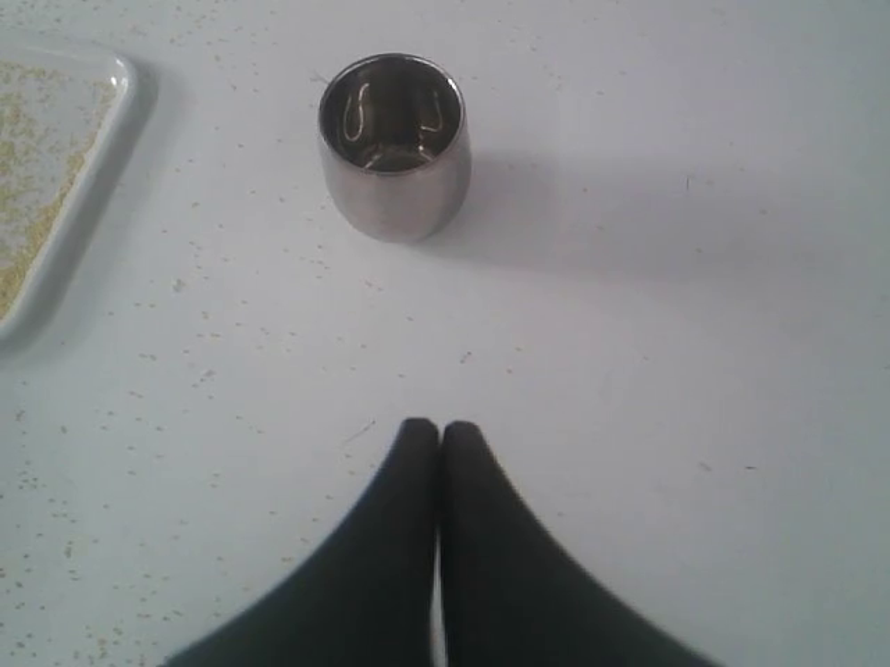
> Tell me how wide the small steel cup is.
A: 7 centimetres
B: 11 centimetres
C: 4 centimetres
A
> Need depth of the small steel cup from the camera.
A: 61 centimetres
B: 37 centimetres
B
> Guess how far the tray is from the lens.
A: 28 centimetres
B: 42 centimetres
B
